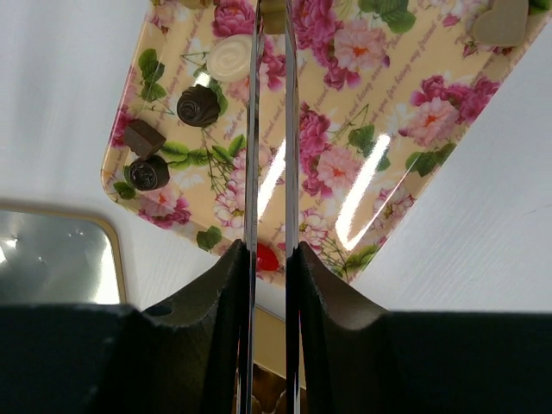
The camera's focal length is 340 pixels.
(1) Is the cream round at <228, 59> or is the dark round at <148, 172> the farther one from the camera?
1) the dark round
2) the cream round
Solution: 1) the dark round
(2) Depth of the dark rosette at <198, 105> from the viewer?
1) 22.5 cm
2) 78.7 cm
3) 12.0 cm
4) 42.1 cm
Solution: 1) 22.5 cm
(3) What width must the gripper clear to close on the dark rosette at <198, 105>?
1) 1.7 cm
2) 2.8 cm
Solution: 2) 2.8 cm
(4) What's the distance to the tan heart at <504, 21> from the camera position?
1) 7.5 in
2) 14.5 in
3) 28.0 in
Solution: 1) 7.5 in
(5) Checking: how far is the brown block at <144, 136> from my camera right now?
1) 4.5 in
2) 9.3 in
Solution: 2) 9.3 in
